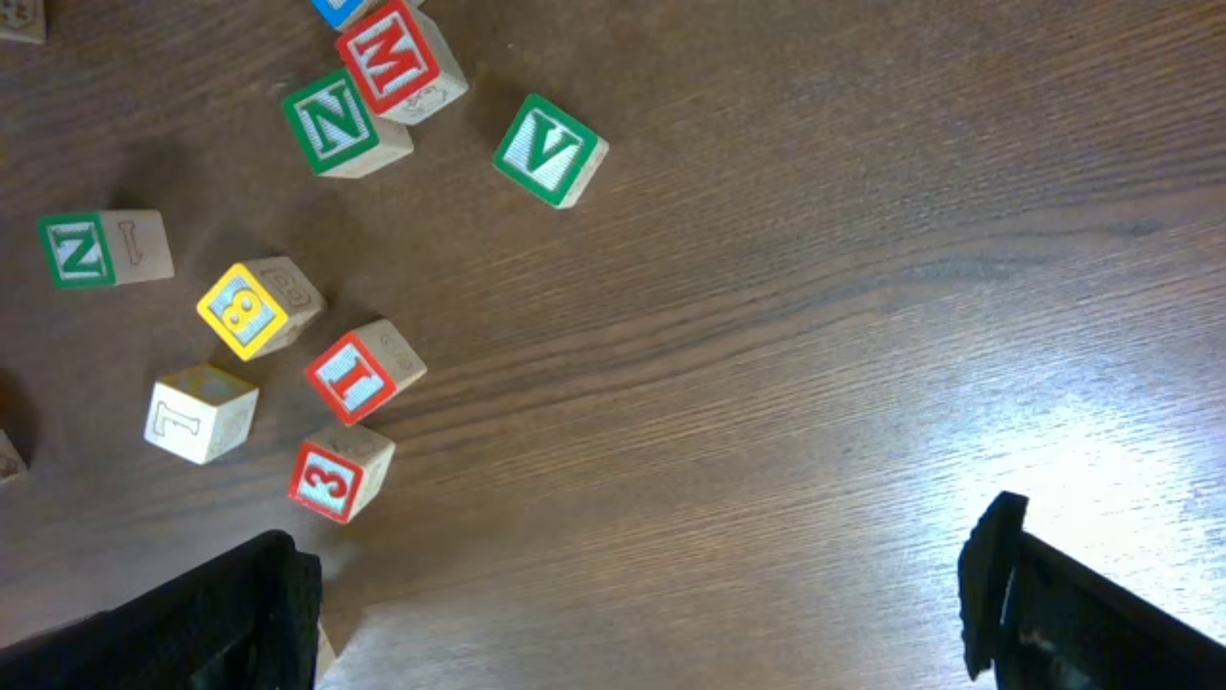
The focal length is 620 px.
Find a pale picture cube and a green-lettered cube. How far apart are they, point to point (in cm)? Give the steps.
Pale picture cube: at (550, 152), depth ~ 22.4 cm
Green-lettered cube: at (351, 142), depth ~ 23.2 cm
Offset in the image plane ~ 7.6 cm
Depth offset = 23.2 - 22.4 = 0.8 cm
Straight-line distance = sqrt(offset in the image plane**2 + depth offset**2) = sqrt(7.6**2 + 0.8**2) = 7.6 cm
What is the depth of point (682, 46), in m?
0.24
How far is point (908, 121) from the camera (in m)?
0.23
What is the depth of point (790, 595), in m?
0.28
